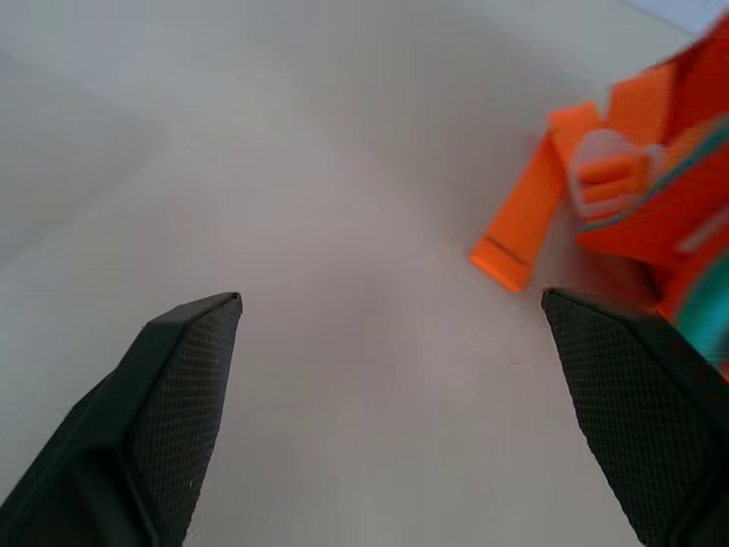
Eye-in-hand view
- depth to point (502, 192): 21.2cm.
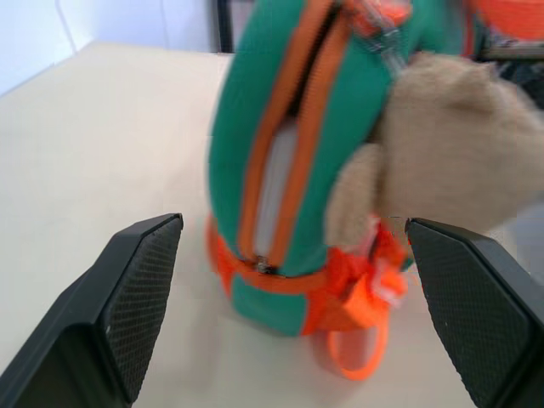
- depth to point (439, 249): 8.6cm.
